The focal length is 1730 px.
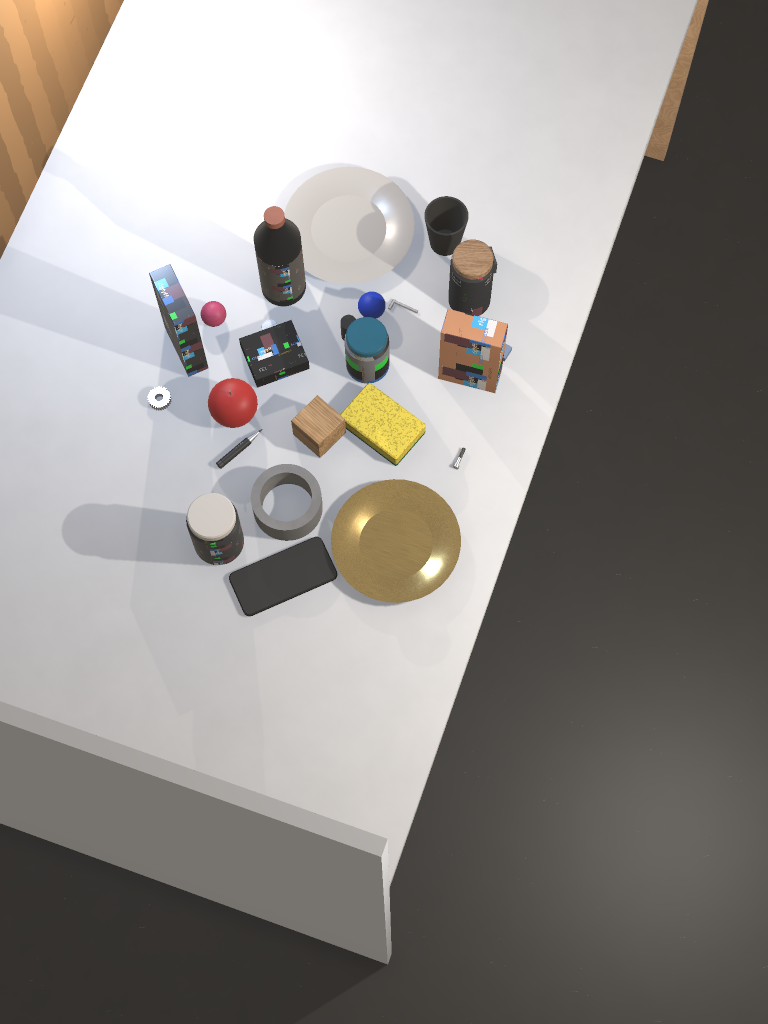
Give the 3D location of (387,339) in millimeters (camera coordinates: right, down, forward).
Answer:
(5, -255, 2559)

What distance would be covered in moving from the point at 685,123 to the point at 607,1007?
1789mm

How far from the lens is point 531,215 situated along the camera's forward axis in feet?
8.949

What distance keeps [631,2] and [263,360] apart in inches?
34.89

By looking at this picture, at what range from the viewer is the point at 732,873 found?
10.127 feet

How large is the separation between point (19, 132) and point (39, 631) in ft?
2.490

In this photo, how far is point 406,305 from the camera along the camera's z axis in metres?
2.672

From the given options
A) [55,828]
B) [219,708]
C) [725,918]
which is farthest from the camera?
[725,918]

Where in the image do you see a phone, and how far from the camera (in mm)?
(283, 576), 2524 mm

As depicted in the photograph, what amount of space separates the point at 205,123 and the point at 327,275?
34.6 centimetres

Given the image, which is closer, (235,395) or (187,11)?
(235,395)

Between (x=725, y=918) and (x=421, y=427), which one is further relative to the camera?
(x=725, y=918)

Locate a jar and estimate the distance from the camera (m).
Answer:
(471,277), 2.541 m

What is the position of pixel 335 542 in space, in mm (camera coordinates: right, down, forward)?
(-71, 45, 2531)

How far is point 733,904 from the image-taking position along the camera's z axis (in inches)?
120.81

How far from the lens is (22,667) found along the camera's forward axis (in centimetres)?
248.9

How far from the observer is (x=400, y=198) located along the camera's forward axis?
2.723 metres

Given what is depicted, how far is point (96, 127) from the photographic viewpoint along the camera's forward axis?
2787 millimetres

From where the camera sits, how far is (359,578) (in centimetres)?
251.6
